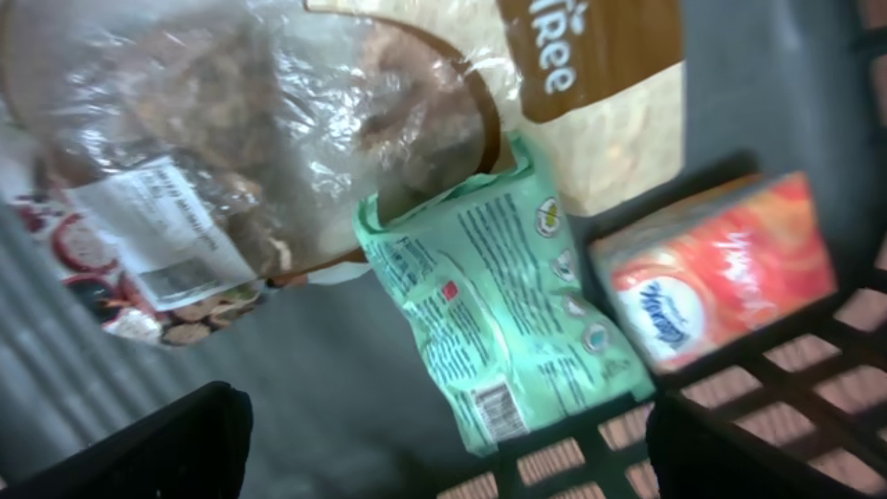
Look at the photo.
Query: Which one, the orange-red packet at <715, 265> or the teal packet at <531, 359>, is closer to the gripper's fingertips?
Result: teal packet
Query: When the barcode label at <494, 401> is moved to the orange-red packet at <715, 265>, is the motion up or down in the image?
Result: up
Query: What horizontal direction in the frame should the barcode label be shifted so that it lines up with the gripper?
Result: left
